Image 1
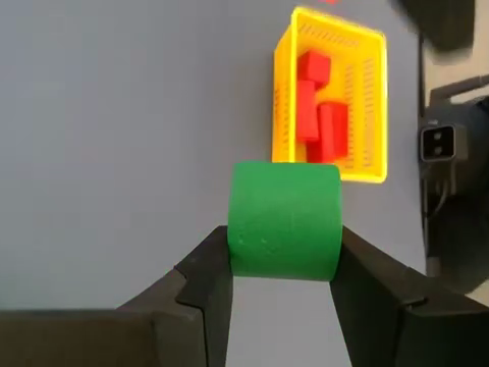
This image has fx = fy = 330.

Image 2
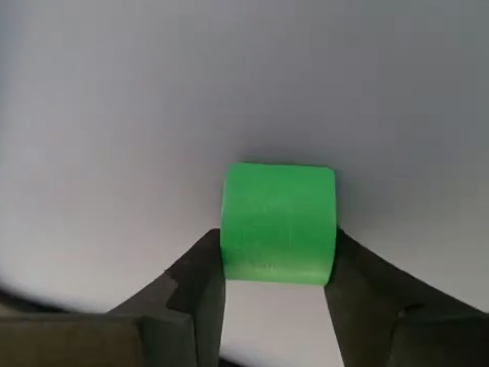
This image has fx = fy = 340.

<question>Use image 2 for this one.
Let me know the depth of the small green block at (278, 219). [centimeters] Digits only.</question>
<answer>9.1</answer>
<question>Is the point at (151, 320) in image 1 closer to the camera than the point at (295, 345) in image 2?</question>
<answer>yes</answer>
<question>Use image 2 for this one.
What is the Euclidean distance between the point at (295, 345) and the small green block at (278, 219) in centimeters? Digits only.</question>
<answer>9.2</answer>
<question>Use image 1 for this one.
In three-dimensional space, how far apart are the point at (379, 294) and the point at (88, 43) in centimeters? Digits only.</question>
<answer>30.0</answer>
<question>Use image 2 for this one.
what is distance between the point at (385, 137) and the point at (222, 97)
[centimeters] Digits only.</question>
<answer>4.7</answer>
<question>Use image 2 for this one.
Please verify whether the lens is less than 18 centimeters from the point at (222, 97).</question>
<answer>yes</answer>
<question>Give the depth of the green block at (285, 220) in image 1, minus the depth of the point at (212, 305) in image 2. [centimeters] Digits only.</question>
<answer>2.3</answer>
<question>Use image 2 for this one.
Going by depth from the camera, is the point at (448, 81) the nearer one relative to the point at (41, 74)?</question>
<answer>yes</answer>
